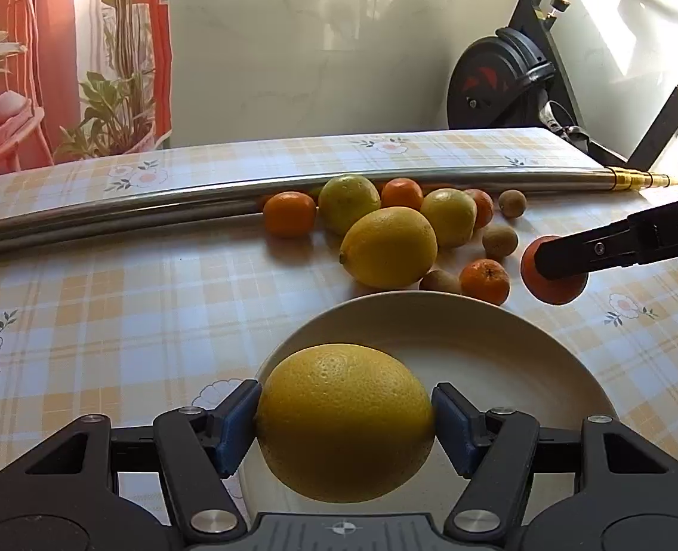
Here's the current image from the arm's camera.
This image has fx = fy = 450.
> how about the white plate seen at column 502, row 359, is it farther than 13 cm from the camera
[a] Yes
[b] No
a
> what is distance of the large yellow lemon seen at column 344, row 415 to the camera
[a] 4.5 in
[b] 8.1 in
a
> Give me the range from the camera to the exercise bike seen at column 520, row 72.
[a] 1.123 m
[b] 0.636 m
a
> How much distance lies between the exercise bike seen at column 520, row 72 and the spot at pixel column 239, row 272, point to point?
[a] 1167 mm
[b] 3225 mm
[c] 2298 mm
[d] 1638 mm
a
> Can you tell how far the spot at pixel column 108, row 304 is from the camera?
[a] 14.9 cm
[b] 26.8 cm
b
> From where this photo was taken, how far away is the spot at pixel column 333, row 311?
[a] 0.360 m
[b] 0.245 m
b
